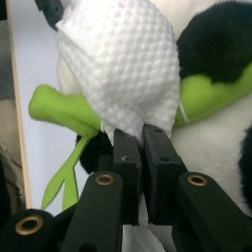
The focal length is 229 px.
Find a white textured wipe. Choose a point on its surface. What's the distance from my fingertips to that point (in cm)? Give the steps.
Where the fingertips would meet: pixel (132, 139), depth ~ 11.2 cm
White textured wipe: pixel (123, 63), depth ~ 9.1 cm
Forward = object depth - fingertip depth = 9.1 - 11.2 = -2.1 cm
Right of the fingertips ~ -0.5 cm
Down from the fingertips ~ -3.2 cm
Straight-line distance = sqrt(forward**2 + right**2 + down**2) = sqrt((-2.1)**2 + (-0.5)**2 + (-3.2)**2) = 3.9 cm
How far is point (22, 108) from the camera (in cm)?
25.7
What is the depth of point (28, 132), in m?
0.240
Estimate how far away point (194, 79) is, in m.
0.133
